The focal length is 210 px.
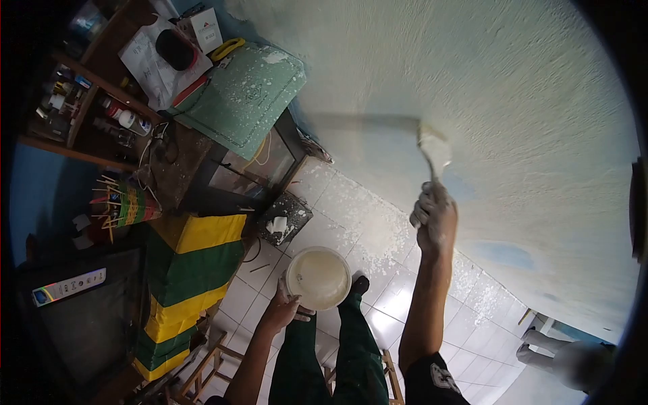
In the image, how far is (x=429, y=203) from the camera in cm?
27.2

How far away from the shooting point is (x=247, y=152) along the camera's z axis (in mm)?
361

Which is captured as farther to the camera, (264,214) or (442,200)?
(264,214)

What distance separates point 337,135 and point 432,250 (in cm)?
49.8

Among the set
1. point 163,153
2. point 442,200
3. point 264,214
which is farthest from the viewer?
point 264,214

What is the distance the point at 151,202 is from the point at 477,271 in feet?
5.262

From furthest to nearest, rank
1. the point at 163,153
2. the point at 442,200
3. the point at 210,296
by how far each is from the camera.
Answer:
1. the point at 210,296
2. the point at 163,153
3. the point at 442,200

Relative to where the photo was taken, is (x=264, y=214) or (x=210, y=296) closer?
(x=210, y=296)

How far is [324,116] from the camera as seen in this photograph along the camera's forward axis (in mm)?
563

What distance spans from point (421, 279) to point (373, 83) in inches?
13.48

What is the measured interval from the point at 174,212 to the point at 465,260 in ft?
4.633

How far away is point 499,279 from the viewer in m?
1.020

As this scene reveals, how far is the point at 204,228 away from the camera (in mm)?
480

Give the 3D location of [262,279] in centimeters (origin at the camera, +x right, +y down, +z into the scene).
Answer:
(-37.1, 38.9, 107.9)

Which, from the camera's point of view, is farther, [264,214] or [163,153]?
[264,214]

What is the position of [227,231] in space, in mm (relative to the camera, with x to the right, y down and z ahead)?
(-331, 70, 617)

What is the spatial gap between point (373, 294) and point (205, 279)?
0.862 m

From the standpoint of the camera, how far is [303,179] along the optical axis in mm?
1097

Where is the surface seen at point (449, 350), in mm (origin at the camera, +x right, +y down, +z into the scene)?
(872, 1017, 1058)

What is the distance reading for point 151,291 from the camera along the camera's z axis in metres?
0.406

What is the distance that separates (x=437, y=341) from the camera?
27.6 cm

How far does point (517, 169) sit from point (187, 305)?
0.970 meters

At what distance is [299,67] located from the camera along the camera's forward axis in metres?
0.351
